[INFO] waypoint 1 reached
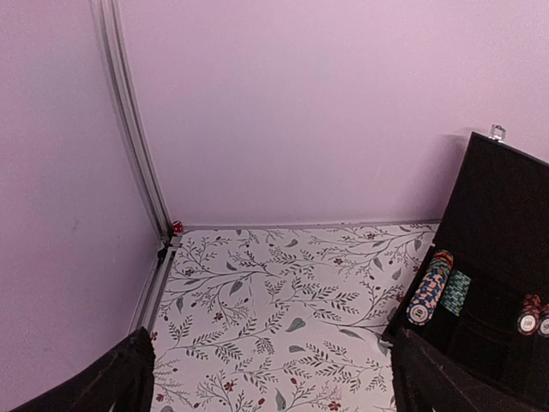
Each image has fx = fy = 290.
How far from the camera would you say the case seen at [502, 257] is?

38.7 cm

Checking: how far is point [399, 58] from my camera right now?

38.1 cm

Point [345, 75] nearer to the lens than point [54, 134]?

nope

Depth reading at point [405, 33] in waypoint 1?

35.6 cm

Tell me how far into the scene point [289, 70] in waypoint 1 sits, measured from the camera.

40.5 cm

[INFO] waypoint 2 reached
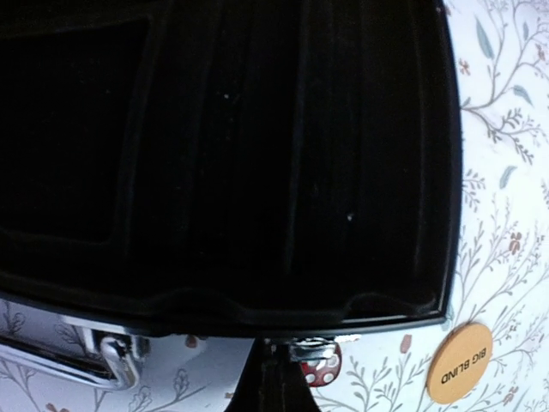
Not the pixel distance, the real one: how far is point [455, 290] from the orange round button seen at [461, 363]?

4.3 cm

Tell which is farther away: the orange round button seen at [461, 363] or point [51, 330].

the orange round button seen at [461, 363]

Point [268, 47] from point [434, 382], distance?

16.7 cm

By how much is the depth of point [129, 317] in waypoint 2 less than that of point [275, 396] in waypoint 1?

26.2 cm

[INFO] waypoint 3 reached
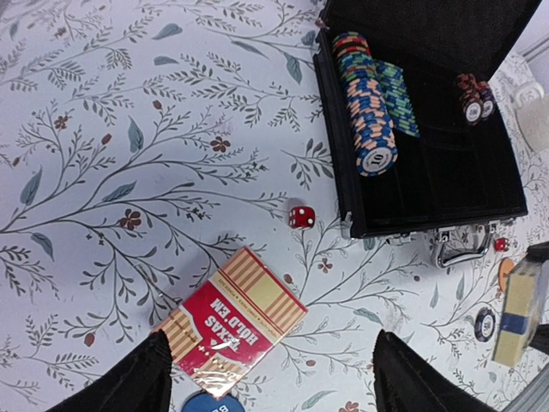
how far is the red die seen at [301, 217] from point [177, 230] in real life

9.2 cm

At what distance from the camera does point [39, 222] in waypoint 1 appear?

25.2 cm

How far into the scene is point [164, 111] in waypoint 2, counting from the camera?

8.3 cm

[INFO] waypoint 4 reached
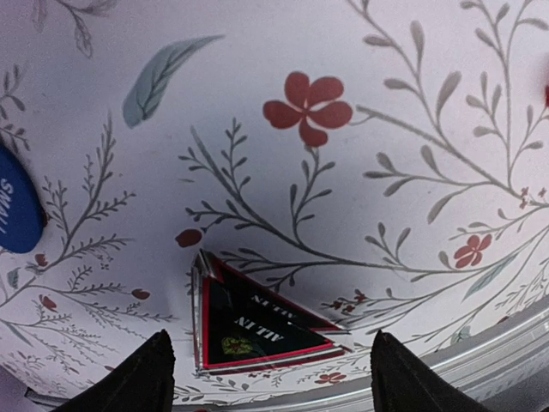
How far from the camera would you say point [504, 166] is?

7.1 cm

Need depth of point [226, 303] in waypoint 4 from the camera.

8.9 cm

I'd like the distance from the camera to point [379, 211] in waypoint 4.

8.0 cm

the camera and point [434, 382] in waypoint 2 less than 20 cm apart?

yep

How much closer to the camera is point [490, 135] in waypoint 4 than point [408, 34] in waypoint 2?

2.6 cm

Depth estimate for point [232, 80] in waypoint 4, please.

6.3 cm

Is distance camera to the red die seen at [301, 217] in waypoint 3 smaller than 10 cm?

nope

